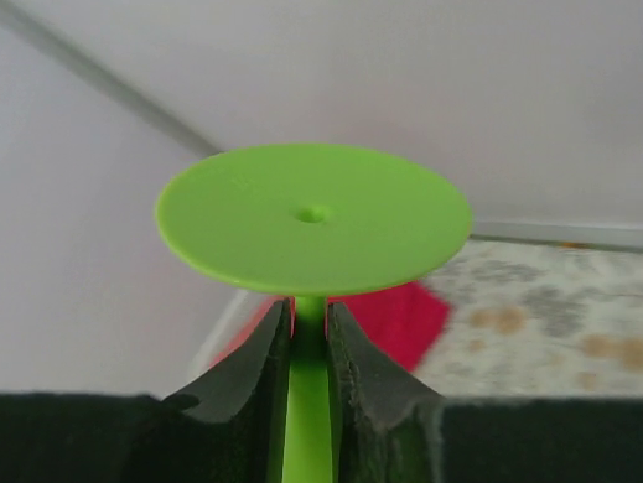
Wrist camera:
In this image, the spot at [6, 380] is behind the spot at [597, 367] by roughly 23.0 cm.
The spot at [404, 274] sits 9.7 cm from the camera.
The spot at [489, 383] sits 59.3 cm from the camera.
